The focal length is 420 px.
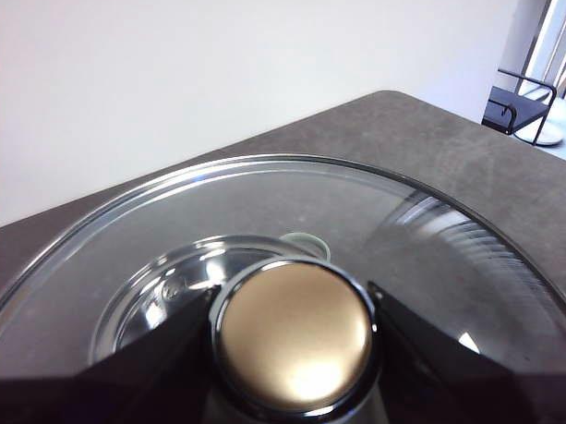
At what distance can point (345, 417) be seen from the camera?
9.0 centimetres

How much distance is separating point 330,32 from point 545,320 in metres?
0.876

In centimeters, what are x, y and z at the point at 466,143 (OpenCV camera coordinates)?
(40.0, -14.9, 90.8)

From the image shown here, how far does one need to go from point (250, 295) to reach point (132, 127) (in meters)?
0.724

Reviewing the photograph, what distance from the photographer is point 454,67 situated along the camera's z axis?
1.346 metres

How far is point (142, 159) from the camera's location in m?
0.804

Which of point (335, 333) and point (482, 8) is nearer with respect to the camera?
point (335, 333)

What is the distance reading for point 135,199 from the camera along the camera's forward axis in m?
0.206

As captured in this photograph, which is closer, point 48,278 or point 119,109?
point 48,278

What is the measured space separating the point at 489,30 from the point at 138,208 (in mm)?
1503

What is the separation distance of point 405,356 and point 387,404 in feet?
0.071

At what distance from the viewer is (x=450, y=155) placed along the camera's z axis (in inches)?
34.20

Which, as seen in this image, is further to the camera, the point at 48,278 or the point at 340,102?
the point at 340,102

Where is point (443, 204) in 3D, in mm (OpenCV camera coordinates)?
(79, -4, 205)

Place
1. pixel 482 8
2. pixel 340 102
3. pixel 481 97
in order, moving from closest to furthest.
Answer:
pixel 340 102, pixel 482 8, pixel 481 97

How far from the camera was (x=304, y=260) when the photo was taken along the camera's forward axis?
11.1cm

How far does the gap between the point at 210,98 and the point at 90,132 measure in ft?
0.762

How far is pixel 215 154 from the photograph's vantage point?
0.882m

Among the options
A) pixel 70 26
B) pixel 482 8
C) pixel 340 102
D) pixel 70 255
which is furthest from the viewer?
pixel 482 8

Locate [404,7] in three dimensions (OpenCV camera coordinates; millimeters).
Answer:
(301, -505, 1035)

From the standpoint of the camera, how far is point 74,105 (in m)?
0.672

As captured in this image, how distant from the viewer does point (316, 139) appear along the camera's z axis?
93.0 centimetres

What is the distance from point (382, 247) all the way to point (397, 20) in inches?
28.34
